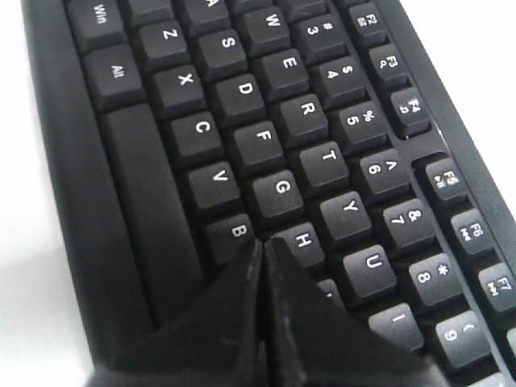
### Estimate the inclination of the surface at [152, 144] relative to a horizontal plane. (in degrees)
5

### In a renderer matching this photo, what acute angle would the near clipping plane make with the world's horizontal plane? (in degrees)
16

